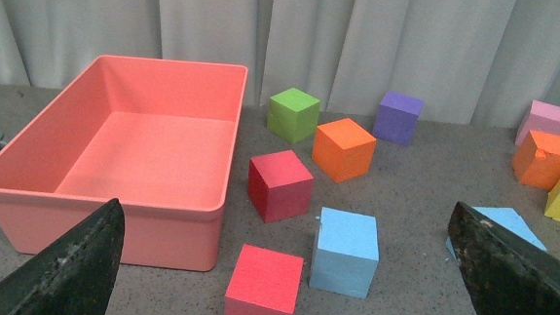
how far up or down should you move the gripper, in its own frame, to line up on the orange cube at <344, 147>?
The gripper's vertical error to the orange cube at <344, 147>, expressed in its own frame, is 203 mm down.

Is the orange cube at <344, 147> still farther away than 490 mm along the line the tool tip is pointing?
Nope.

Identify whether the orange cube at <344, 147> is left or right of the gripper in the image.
Measured against the claw, the orange cube at <344, 147> lies right.

